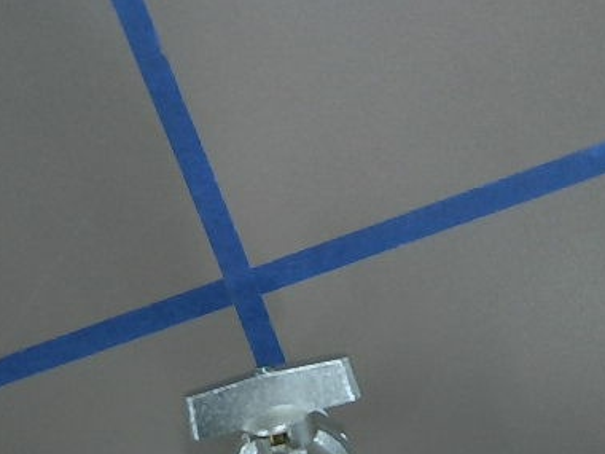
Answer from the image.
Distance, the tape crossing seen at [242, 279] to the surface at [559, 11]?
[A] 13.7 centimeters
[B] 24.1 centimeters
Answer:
A
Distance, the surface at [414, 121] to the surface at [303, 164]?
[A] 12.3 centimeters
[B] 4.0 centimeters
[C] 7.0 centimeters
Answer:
B
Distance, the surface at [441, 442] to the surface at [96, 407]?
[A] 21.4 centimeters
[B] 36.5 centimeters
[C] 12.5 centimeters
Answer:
C
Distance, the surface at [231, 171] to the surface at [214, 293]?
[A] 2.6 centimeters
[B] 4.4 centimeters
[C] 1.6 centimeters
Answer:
B
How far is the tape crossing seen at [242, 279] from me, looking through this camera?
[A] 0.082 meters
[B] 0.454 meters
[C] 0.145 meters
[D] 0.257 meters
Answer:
D
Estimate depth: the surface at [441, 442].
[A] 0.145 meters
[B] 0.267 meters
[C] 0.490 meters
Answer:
B
